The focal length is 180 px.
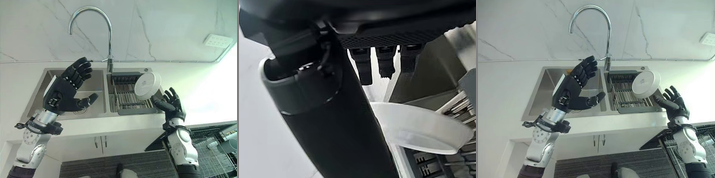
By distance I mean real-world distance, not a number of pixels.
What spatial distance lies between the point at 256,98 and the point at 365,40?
65.0 centimetres

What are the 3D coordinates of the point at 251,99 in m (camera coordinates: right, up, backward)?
(-0.370, -0.038, -0.626)

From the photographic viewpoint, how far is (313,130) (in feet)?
0.21

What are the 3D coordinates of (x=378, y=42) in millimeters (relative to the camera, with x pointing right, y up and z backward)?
(11, 23, -87)

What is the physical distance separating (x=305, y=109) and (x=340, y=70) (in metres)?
0.02

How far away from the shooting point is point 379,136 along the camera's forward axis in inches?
2.97

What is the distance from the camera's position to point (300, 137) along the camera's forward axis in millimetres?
67

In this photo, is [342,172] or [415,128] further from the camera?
[415,128]

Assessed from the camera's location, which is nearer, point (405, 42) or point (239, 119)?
point (405, 42)

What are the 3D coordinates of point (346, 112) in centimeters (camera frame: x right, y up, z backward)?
(-0.4, -0.8, -6.4)

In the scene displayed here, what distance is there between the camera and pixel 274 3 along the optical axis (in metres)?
0.05

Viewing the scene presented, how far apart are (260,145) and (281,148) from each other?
0.227ft

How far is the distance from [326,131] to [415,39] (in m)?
0.06

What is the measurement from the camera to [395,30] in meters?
0.06

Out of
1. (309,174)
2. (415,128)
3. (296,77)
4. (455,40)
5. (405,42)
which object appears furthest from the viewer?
(309,174)

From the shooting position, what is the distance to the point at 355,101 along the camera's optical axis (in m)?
0.07

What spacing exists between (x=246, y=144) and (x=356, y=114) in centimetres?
63.6

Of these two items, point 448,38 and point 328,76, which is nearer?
point 328,76

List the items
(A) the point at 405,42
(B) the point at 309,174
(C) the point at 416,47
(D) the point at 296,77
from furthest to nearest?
1. (B) the point at 309,174
2. (C) the point at 416,47
3. (A) the point at 405,42
4. (D) the point at 296,77

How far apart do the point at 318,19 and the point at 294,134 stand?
4.3 cm

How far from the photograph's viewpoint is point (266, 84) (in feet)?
0.19

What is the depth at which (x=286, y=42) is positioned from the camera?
0.06 meters

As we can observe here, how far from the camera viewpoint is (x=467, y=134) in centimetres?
22.5
